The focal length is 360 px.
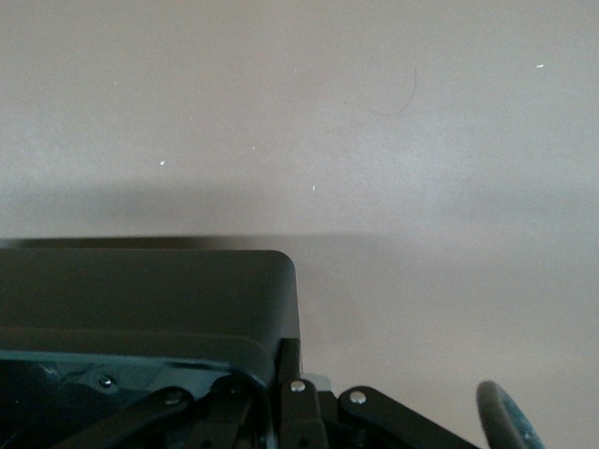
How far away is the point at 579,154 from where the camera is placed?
0.347m

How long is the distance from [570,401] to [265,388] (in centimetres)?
42.0

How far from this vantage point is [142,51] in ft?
1.007

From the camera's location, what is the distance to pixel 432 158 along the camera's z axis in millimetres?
337

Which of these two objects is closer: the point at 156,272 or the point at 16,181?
the point at 156,272

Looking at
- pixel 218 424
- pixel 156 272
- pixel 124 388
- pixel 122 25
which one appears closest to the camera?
pixel 218 424

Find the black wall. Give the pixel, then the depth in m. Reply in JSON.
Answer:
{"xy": [149, 289], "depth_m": 0.153}

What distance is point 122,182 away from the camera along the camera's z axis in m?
0.319

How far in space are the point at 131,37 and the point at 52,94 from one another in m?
0.082

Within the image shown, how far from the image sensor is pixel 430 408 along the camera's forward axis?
1.204 ft

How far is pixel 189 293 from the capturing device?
0.495 feet

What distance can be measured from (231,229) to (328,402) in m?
0.234

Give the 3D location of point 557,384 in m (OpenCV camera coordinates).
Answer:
(0.266, 0.166, 0.374)

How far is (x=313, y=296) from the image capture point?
0.344 m

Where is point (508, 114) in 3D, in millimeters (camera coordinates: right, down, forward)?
(194, -105, 337)

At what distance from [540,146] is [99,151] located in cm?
40.6

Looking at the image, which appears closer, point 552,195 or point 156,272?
point 156,272

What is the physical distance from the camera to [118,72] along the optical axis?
1.009 feet
